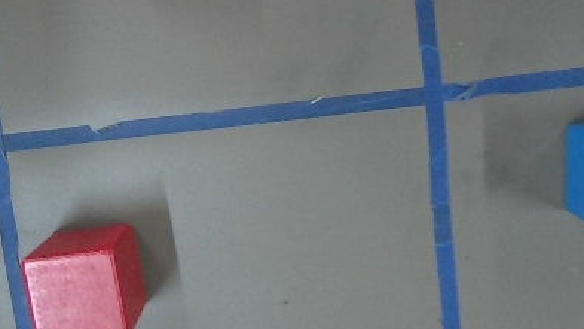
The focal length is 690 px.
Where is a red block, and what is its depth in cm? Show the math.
Position in the image: (85, 282)
Endpoints: (28, 294), (143, 278)
Apparent span = sqrt((143 - 28)^2 + (294 - 278)^2) = 116 px
Real span: about 6.3 cm
Distance = focal length * real span / apparent span = 690 * 6.3 / 116 = 37.5 cm
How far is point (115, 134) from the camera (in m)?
0.384
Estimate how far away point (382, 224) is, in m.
0.387
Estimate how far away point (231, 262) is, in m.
0.394
